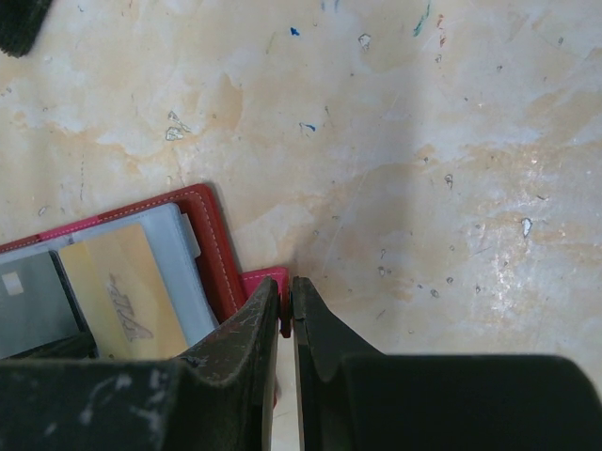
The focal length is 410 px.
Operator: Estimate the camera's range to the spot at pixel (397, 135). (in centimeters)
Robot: 14.5 centimeters
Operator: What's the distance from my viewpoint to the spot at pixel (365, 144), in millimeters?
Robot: 148 millimeters
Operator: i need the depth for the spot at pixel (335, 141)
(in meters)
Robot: 0.151 meters
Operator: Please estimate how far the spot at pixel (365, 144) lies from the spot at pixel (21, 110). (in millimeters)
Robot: 162 millimeters
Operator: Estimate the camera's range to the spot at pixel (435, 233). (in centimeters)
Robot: 14.8 centimeters
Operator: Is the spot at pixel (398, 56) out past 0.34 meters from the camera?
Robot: no
